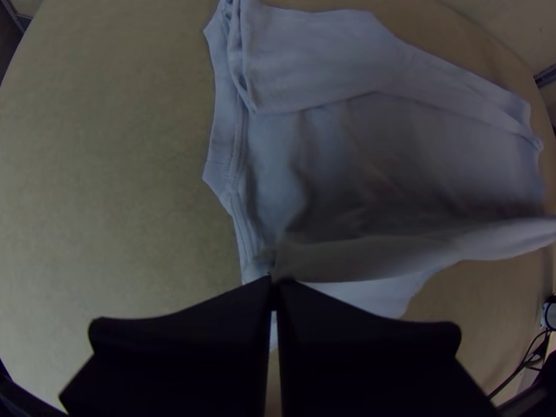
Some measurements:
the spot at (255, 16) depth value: 8.5 inches.
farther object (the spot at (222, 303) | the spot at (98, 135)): The spot at (98, 135).
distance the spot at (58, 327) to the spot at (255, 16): 13.8 inches.
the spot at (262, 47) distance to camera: 8.4 inches.
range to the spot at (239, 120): 8.5 inches.
